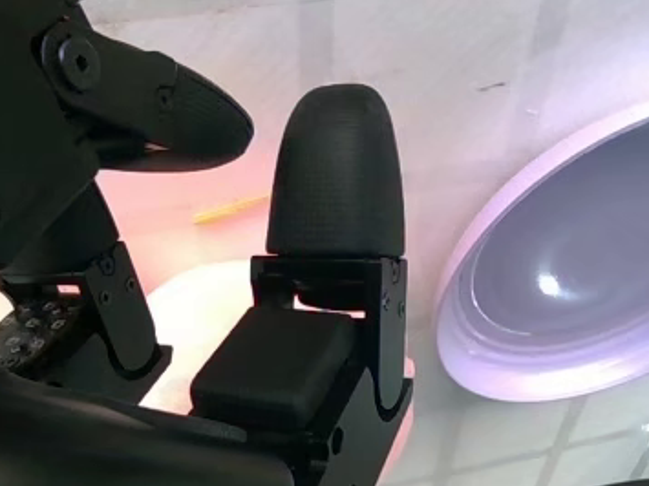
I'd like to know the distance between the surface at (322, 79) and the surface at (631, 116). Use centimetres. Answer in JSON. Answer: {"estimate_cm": 11.6}
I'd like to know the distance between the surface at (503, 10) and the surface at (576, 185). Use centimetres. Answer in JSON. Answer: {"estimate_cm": 9.6}
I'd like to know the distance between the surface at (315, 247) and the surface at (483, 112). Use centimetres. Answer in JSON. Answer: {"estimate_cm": 16.8}
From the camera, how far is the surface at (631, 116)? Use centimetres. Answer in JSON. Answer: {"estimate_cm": 27.2}
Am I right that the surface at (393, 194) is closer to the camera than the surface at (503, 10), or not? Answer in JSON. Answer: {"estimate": true}
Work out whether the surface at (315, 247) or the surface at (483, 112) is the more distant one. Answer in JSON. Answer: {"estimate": "surface at (483, 112)"}
